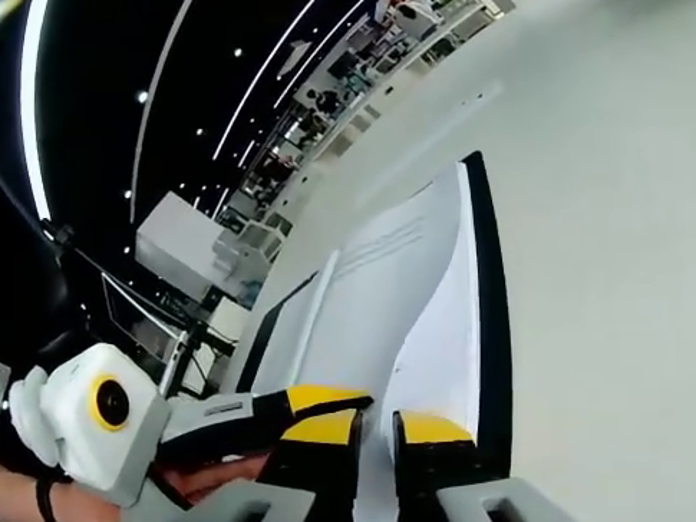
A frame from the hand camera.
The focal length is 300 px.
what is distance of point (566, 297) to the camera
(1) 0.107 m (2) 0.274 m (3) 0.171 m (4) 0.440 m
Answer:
1
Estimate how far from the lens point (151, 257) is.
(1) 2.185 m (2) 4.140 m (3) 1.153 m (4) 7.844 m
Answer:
2
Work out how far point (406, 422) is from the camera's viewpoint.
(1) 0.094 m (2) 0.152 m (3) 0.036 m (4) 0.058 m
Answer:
1
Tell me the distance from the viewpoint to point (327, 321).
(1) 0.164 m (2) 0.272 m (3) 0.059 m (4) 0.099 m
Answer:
2
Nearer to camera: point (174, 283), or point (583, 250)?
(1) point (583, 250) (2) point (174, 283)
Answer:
1
